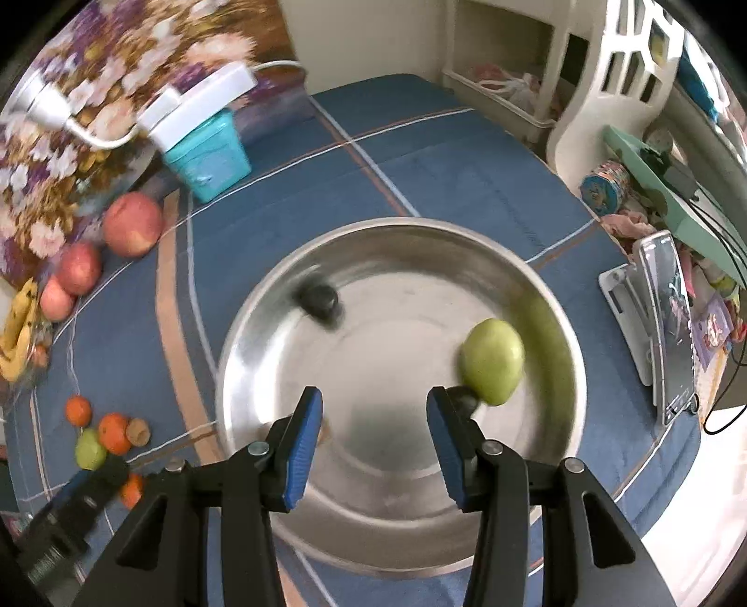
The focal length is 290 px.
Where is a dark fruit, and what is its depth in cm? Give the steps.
Position in the image: (320, 299)
Endpoints: (309, 316), (334, 287)
Span in the image = sqrt((334 - 309)^2 + (316 - 287)^2) = 38 px
True span: about 2.7 cm
Distance from the camera = focal length * true span / span in the image = 290 * 2.7 / 38 = 20.6 cm
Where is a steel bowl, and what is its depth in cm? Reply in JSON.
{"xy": [383, 495], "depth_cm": 16.4}
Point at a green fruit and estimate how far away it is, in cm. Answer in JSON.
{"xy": [492, 367], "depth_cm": 15.8}
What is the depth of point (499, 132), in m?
0.278
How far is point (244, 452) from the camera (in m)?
0.072
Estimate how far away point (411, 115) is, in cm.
29.8
